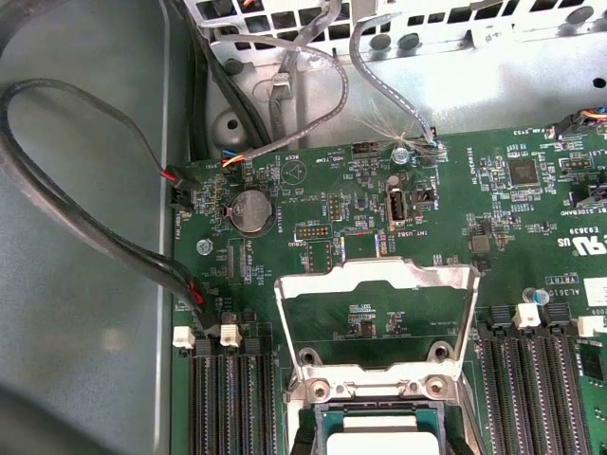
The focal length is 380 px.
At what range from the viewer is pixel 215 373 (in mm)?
162

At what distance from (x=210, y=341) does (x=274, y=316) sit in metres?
0.03

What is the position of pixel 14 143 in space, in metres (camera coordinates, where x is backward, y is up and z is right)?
(-0.092, 0.022, -0.071)

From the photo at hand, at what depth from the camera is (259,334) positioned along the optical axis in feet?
0.55

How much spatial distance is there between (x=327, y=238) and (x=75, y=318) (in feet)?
0.33

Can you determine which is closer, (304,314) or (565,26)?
(304,314)

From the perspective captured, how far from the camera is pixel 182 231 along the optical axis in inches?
7.12

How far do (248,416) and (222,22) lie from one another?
0.18 m

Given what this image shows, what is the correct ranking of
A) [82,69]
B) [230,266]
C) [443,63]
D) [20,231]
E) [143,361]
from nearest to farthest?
[20,231] < [82,69] < [143,361] < [230,266] < [443,63]

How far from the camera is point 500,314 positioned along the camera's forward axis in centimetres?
13.9

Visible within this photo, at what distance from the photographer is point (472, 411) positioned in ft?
0.49

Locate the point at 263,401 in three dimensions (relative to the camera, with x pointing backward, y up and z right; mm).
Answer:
(-159, -72, -17)

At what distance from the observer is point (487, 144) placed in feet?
0.56

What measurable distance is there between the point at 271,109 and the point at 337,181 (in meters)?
0.06

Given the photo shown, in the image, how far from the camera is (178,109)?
201 mm

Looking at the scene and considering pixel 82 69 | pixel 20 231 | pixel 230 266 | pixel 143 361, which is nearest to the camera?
pixel 20 231

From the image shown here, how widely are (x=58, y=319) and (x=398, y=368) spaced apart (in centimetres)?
12.1

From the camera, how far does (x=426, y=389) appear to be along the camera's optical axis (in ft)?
0.48

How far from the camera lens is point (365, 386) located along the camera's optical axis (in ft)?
0.49

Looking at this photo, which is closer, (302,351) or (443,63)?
(302,351)

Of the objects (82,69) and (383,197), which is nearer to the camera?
(82,69)

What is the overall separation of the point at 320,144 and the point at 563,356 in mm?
141

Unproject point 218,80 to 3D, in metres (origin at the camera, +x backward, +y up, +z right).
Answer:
(-0.209, 0.085, -0.048)
